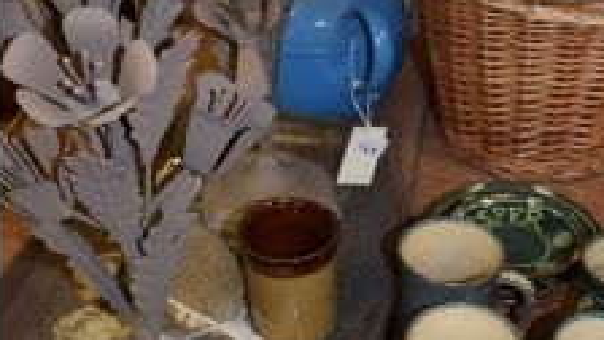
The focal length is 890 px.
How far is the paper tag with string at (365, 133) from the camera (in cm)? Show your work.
Edges: (355, 41), (341, 185)
Physical size: about 18.3 cm
Apparent size = sqrt((355 - 341)^2 + (185 - 41)^2) = 145 px
Distance from the camera = focal length * physical size / apparent size = 890 * 18.3 / 145 = 112.3 cm
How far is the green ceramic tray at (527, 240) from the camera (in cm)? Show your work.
Edges: (437, 197), (570, 283)
Physical size: about 18.2 cm
Apparent size = sqrt((570 - 437)^2 + (283 - 197)^2) = 158 px
Distance from the camera = focal length * physical size / apparent size = 890 * 18.2 / 158 = 102.5 cm
